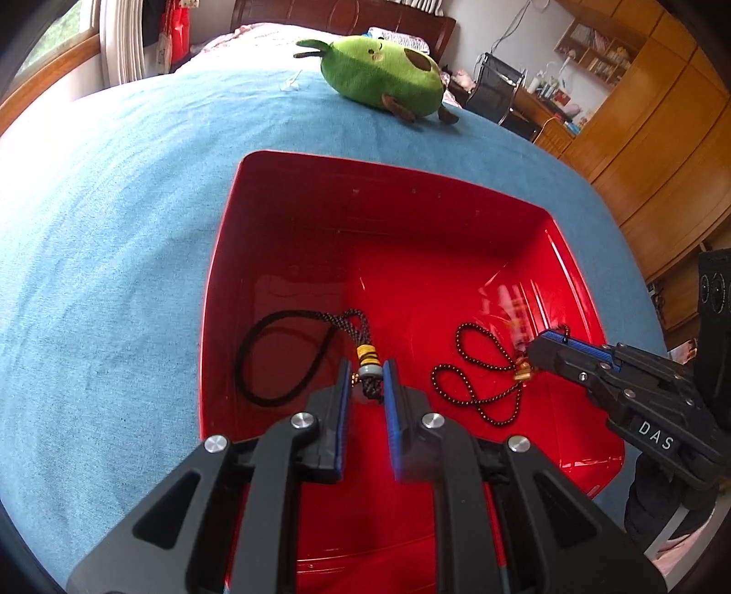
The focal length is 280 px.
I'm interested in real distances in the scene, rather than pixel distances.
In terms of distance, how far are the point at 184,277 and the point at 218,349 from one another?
85mm

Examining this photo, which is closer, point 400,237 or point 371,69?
point 400,237

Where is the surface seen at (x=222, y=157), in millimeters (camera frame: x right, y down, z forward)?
(-133, -132, 210)

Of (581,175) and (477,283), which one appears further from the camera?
(581,175)

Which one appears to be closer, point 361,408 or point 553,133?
point 361,408

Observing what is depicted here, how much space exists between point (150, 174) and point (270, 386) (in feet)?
0.730

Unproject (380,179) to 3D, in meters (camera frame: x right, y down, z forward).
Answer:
(0.008, -0.076, 0.167)

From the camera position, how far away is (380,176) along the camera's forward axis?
6.46 inches

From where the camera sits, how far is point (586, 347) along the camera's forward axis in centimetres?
12.8

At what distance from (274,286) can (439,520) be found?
15.8 centimetres

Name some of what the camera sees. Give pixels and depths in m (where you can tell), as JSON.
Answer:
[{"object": "cord charm", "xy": [368, 354]}, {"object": "red box", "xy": [219, 283], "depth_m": 0.107}]

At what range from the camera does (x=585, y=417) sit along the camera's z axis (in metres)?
0.159

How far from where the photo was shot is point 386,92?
0.958 feet

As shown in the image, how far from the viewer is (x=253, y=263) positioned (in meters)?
0.171

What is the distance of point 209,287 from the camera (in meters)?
0.095

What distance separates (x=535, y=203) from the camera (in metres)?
0.339

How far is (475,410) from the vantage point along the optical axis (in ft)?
0.574

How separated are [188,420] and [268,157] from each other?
6.04 inches
